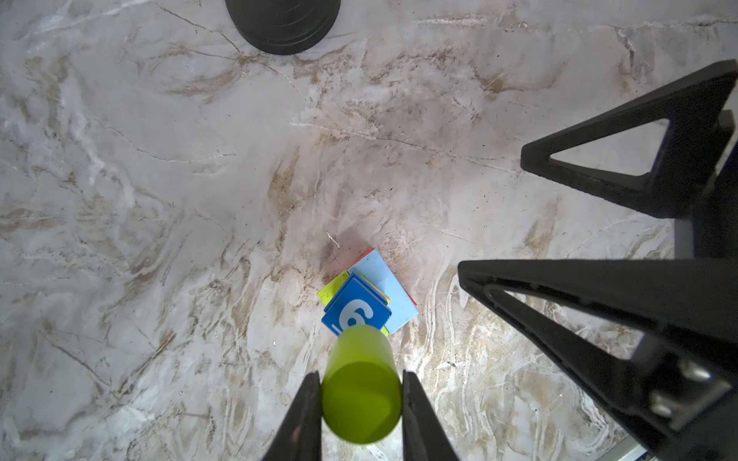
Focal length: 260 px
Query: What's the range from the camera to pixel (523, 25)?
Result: 10.2 inches
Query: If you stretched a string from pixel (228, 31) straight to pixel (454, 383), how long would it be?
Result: 15.7 inches
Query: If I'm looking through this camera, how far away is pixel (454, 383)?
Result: 9.9 inches
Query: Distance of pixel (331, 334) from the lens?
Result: 10.0 inches
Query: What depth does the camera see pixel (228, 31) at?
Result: 10.4 inches
